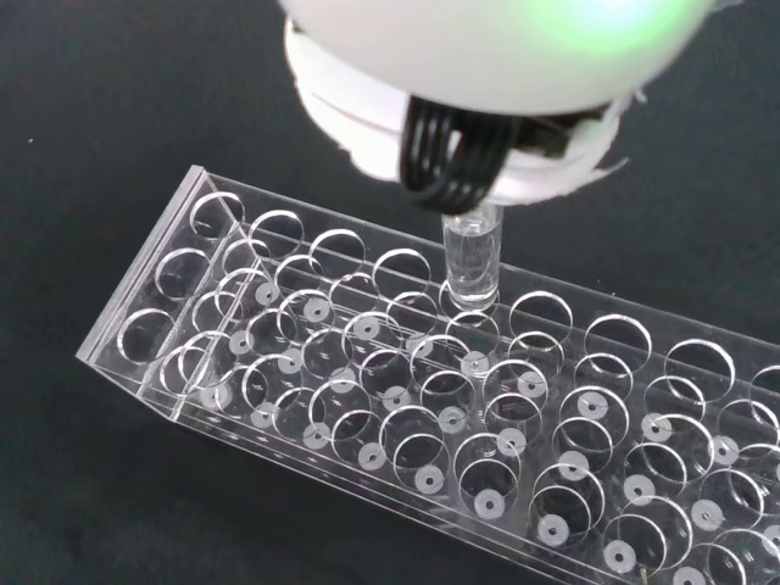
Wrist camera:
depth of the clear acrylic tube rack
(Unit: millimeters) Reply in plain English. Close to 284 mm.
